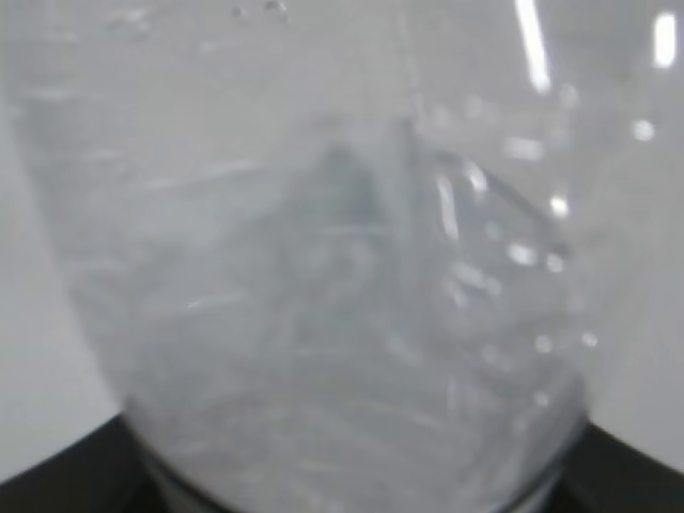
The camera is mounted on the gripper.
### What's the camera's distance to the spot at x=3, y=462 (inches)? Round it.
Around 13 in.

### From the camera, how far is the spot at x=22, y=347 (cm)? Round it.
Around 35 cm.

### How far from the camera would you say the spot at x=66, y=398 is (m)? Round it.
It's about 0.34 m away.

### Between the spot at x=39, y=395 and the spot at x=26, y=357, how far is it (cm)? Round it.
Straight line: 3 cm.

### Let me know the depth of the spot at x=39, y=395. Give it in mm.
The depth is 341 mm.

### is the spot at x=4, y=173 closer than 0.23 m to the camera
No.

